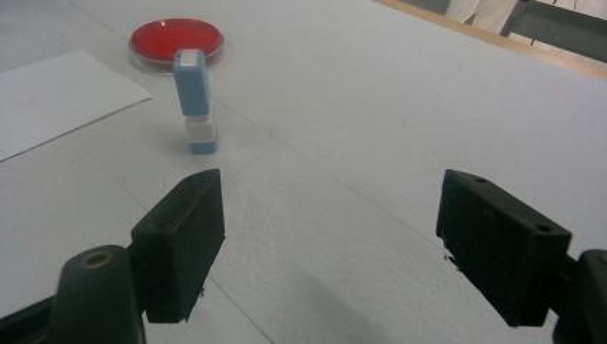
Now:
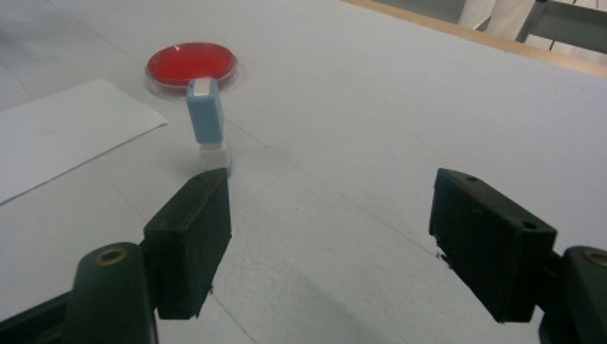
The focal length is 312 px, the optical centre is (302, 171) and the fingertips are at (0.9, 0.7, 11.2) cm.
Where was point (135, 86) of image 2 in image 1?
[118, 60]
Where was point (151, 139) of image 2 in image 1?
[134, 113]
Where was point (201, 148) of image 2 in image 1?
[186, 121]
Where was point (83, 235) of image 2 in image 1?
[65, 205]
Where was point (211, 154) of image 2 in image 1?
[197, 127]
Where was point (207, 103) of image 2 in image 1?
[194, 74]
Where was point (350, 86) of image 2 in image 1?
[337, 70]
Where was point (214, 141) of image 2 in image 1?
[200, 114]
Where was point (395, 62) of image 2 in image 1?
[383, 48]
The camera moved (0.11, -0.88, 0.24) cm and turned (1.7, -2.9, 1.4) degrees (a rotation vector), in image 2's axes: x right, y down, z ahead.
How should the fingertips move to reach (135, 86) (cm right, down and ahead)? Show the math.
Same point in image 1: (118, 60)
Lens distortion: small
With the camera's turn undone = (118, 60) rotated by (-1.7, 2.9, -1.4) degrees = (138, 77)
Shift in y = 77 - 86 = -9 px, too small to triangulate
Depth ≈ 27.7 cm
Right of the camera ≈ -15.0 cm
Down from the camera ≈ -7.6 cm
Offset = (right, down, depth) - fingertips = (-15.0, -7.6, 27.7) - (0.9, 0.7, 11.2) = (-15.9, -8.3, 16.5) cm
Between the fingers? no
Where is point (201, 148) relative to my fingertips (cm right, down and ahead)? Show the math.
Same point in image 1: (186, 121)
Lens distortion: small
With the camera's turn undone = (186, 121) rotated by (-1.7, 2.9, -1.4) degrees = (203, 134)
Shift in y = 134 - 148 = -14 px
Pixels from centre = 134 - 171 = -37 px
Depth = (focal length · move down - pixels from centre · move ahead) / shift = (312 · (-0.88) - (-37) · 0.24) / (-14) = (-274.56 - (-8.88)) / (-14) = -265.68 / (-14) = 19.0 cm
Right of the camera = (x - centre x) · depth / focal length = (201 - 302) · 19.0 / 312 = -6.2 cm
Down from the camera = (y - centre y) · depth / focal length = (148 - 171) · 19.0 / 312 = -1.4 cm
Offset = (right, down, depth) - fingertips = (-6.2, -1.4, 19.0) - (0.9, 0.7, 11.2) = (-7.1, -2.1, 7.8) cm
Between the fingers? no
